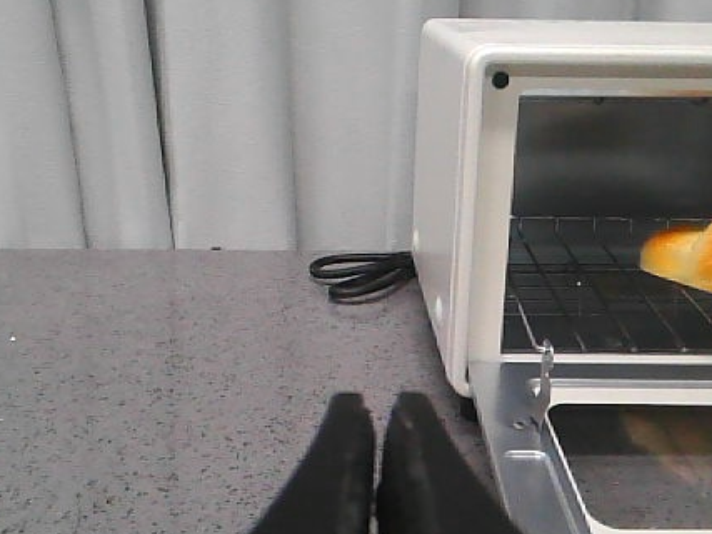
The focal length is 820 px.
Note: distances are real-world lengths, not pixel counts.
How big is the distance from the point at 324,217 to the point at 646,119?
0.963 feet

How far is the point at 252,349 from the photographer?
533 mm

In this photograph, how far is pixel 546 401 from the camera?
0.384m

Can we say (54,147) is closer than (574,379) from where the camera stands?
No

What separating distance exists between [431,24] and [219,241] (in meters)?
0.282

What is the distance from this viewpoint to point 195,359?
0.521 meters

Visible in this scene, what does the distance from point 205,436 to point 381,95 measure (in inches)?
13.81

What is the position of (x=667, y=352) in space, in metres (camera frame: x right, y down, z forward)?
(0.165, 0.045, 0.437)

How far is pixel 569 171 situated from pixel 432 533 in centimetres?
50.6

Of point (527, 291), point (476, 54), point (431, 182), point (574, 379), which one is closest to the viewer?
point (476, 54)

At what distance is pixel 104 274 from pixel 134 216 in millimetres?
67

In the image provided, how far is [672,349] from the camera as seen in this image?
46.3 centimetres

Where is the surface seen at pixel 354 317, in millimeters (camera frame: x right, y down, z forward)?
(-1, 36, 580)

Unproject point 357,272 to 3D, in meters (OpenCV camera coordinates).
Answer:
(0.001, 0.004, 0.633)

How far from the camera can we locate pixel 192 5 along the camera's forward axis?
2.089 ft

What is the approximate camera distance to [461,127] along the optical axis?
1.261ft

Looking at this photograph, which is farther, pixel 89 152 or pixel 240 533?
pixel 89 152

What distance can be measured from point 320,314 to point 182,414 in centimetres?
15.1

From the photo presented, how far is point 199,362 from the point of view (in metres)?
0.516

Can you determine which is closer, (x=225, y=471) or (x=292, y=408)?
(x=225, y=471)

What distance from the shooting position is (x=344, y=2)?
66.3 centimetres

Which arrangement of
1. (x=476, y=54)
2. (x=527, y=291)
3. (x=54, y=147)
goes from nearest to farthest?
(x=476, y=54)
(x=527, y=291)
(x=54, y=147)

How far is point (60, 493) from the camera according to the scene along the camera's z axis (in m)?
0.397
